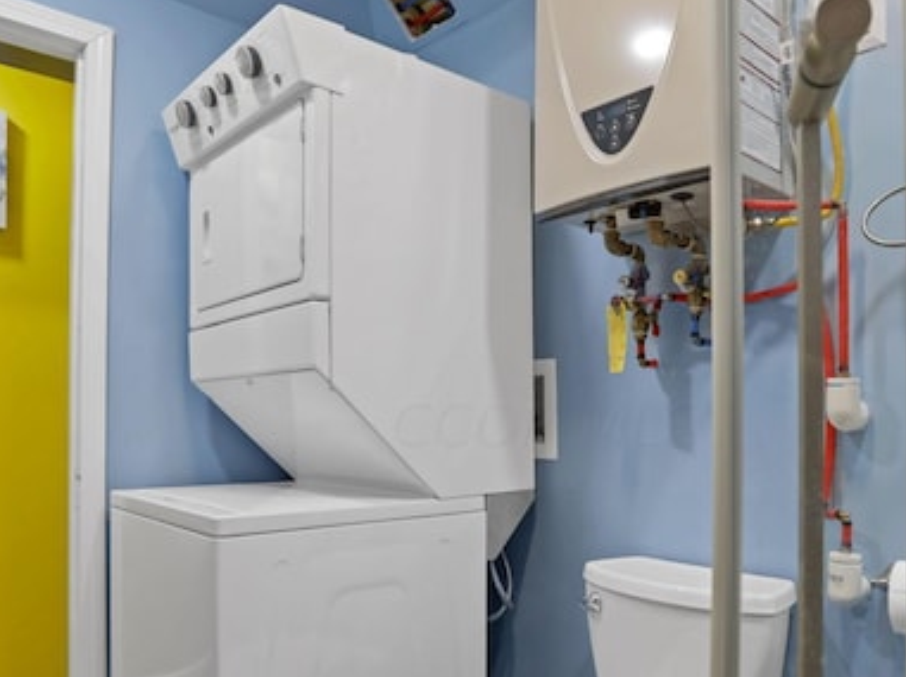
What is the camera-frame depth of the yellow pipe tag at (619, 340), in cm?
178.4
